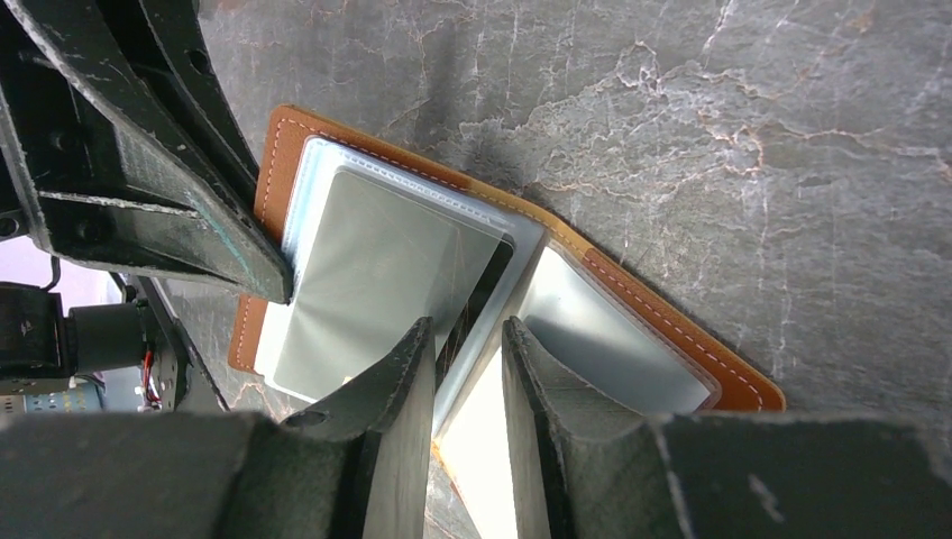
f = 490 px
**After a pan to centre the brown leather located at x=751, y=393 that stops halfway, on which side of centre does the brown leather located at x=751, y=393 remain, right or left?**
right

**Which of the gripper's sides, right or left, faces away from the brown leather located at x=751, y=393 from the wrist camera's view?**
left

